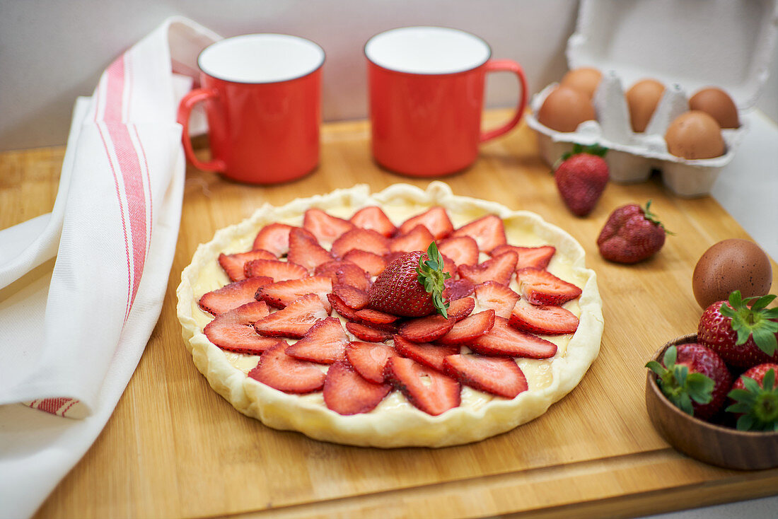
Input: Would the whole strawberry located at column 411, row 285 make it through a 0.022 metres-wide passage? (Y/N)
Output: N.
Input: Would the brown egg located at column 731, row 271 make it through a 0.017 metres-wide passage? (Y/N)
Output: N.
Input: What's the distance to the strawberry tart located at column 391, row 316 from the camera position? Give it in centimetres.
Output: 68.2
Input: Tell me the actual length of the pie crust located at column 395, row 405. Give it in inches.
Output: 10.0
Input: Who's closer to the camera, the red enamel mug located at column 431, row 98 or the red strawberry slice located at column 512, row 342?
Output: red strawberry slice
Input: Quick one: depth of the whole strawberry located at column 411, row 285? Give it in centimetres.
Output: 66.0
